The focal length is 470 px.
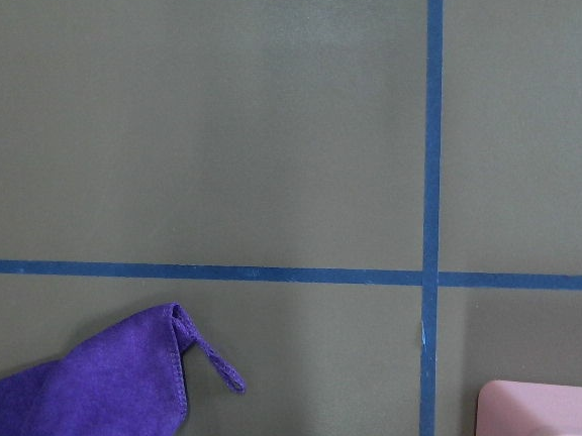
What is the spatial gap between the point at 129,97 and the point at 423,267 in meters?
0.24

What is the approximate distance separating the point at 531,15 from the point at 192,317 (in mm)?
311

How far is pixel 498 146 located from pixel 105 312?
0.30 metres

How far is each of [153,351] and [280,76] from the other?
209 mm

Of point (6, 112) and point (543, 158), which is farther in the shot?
point (6, 112)

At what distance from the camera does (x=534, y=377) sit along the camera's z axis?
315 millimetres

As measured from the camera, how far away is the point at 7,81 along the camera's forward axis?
0.34 m

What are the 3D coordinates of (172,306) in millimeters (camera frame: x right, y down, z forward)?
(-81, 60, 318)

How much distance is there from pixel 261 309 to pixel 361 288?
71 mm

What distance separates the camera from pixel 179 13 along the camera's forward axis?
1.079ft

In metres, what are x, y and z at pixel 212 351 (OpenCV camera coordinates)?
(-0.054, 0.093, 0.325)

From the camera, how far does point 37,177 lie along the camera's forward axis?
0.34 meters

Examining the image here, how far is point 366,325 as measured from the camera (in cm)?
32.2

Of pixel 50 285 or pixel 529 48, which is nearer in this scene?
pixel 529 48

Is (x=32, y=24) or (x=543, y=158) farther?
(x=32, y=24)

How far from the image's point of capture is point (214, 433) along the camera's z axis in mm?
331

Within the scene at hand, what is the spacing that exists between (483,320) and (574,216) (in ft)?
0.30

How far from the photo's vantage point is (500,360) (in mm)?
316

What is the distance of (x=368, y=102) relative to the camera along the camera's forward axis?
32.0cm

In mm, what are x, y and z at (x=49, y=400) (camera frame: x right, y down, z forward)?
(-153, 115, 295)

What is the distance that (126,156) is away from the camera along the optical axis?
33.2 centimetres
